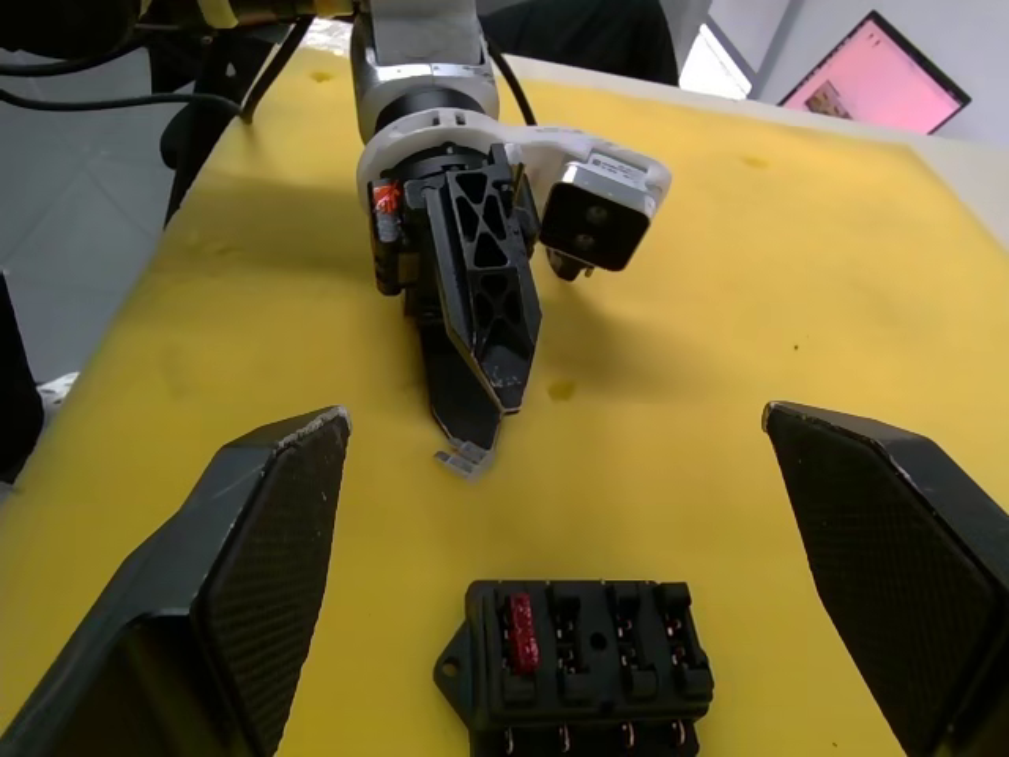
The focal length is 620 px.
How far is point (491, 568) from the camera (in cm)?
19.9
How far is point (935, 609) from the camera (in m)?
0.065
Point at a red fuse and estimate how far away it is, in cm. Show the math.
Position in the image: (517, 626)
Edge pixels: (515, 593), (528, 675)
Span in the image = sqrt((528 - 515)^2 + (675 - 593)^2) = 83 px
True span: about 2.0 cm
Distance from the camera = focal length * true span / span in the image = 620 * 2.0 / 83 = 14.9 cm
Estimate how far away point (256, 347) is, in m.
0.240
